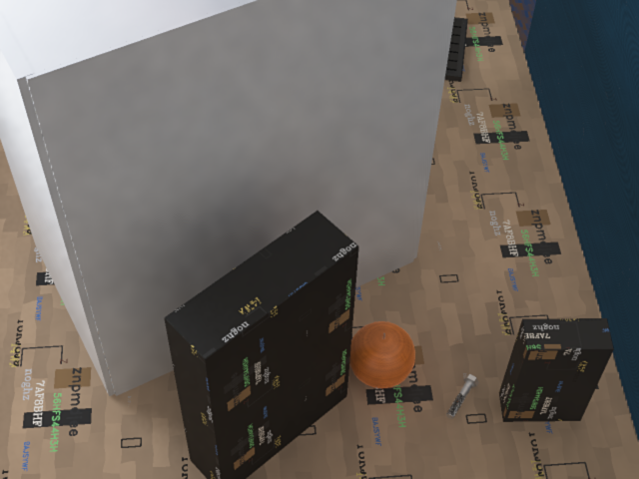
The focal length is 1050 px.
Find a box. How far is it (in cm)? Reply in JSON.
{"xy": [266, 348], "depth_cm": 100.0}
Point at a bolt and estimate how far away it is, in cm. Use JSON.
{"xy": [462, 394], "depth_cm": 123.1}
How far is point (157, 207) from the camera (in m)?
1.020
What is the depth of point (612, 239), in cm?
195.3
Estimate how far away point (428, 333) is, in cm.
129.6
